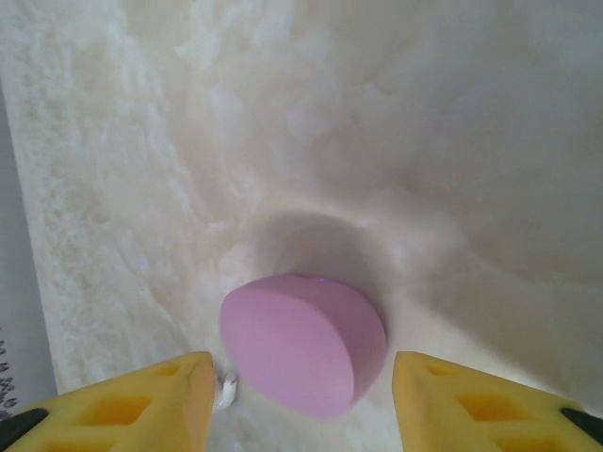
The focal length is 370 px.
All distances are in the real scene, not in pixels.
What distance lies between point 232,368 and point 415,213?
12.8cm

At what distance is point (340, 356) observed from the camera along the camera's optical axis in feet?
0.33

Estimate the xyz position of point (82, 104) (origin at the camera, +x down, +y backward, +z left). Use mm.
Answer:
(-82, -241, 144)

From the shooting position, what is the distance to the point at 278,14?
0.12 meters

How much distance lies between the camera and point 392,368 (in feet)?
0.40

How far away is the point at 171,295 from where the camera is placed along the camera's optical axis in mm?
211

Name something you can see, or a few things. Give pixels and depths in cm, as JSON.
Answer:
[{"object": "purple case", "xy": [303, 344], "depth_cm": 10.9}]

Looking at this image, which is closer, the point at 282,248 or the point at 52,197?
the point at 282,248

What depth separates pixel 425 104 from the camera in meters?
0.10

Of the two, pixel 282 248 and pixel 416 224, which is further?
pixel 282 248

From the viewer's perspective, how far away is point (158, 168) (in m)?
0.19

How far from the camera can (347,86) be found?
110 millimetres

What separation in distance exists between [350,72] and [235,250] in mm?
89

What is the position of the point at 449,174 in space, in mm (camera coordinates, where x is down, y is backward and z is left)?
(-14, -96, -38)

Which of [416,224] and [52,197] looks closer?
[416,224]

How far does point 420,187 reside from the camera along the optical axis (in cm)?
10.2

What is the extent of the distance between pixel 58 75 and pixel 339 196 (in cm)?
24.8

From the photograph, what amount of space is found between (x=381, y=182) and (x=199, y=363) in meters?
0.07
